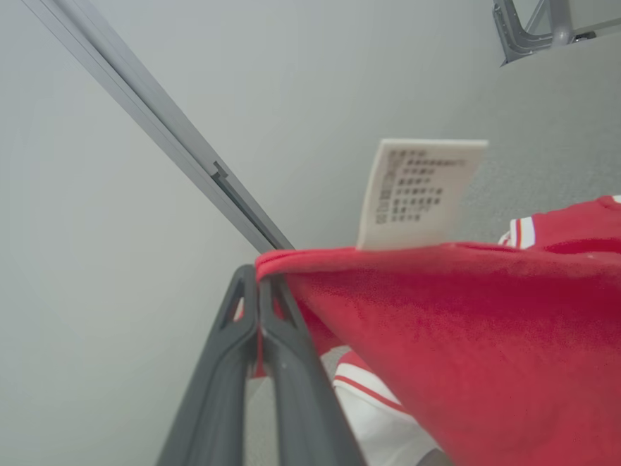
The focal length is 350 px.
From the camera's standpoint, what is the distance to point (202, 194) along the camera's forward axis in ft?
1.92

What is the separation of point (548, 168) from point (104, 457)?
740mm

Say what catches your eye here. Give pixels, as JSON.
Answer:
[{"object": "tag", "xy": [420, 192]}]

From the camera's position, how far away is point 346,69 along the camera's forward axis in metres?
0.77

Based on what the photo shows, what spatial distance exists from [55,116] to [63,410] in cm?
43.5

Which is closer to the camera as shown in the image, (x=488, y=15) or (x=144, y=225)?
(x=144, y=225)

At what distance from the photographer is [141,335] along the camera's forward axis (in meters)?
0.54

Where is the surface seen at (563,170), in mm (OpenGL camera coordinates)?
(244, 60, -366)

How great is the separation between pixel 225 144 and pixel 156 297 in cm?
29.3

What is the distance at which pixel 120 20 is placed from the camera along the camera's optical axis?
0.48 m

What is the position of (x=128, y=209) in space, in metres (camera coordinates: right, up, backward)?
(-0.281, 0.037, -0.508)

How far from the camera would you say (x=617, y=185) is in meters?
0.32

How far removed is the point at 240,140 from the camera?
63.1 cm

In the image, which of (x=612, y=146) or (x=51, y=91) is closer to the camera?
(x=612, y=146)

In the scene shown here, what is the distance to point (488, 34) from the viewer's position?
3.603 ft

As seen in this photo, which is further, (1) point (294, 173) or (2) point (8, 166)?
(1) point (294, 173)

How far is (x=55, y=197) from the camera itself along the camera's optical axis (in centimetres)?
44.2

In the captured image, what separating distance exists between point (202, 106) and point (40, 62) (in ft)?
0.77
